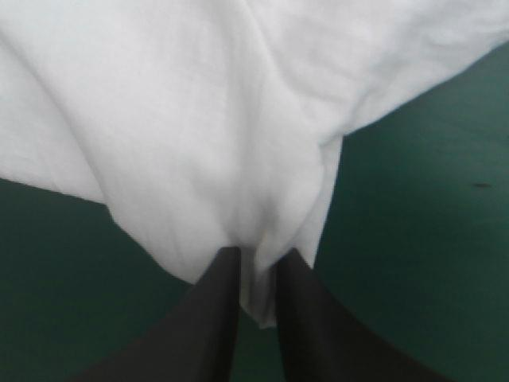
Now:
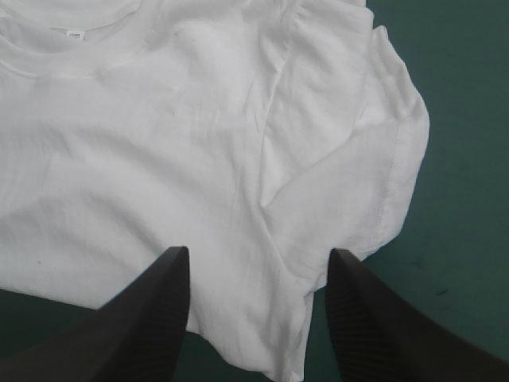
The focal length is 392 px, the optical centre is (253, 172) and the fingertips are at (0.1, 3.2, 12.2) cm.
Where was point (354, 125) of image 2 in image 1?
out of view
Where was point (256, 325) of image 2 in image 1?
[212, 203]
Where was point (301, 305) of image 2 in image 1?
[311, 165]
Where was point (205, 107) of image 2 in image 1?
out of view
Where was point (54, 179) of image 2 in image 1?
out of view
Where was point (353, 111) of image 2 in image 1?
out of view
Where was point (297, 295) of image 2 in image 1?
[303, 141]
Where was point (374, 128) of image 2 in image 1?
out of view
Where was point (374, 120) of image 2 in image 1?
out of view
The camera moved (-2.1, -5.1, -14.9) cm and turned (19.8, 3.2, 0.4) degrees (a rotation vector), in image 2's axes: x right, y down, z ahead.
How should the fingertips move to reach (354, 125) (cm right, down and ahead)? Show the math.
Same point in image 1: out of view, so can't triangulate
Estimated depth ≈ 26.8 cm
Right of the camera = (x - centre x) × depth / focal length = (354 - 253) × 26.8 / 392 = 6.9 cm
Down from the camera = (y - centre y) × depth / focal length = (125 - 172) × 26.8 / 392 = -3.2 cm
From the fingertips = (right, down, depth) - fingertips = (6.9, -3.2, 26.8) - (0.1, 3.2, 12.2) = (6.8, -6.4, 14.6) cm
Between the fingers? no
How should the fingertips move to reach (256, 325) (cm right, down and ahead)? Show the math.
Same point in image 1: (212, 203)
Lens distortion: small
Without the rotation = (212, 203) rotated by (-19.8, -3.2, -0.4) degrees = (185, 350)
Disparity in x = 185 - 256 = -71 px
Pixels from centre = 185 - 253 = -68 px
Depth = (focal length × move right - pixels from centre × move ahead) / disparity = (392 × (-2.1) - (-68) × (-14.9)) / (-71) = (-823.2 - 1013.2) / (-71) = -1836.4 / (-71) = 25.9 cm
Right of the camera = (x - centre x) × depth / focal length = (256 - 253) × 25.9 / 392 = 0.2 cm
Down from the camera = (y - centre y) × depth / focal length = (325 - 172) × 25.9 / 392 = 10.1 cm
From the fingertips = (right, down, depth) - fingertips = (0.2, 10.1, 25.9) - (0.1, 3.2, 12.2) = (0.1, 6.9, 13.7) cm
Between the fingers? no
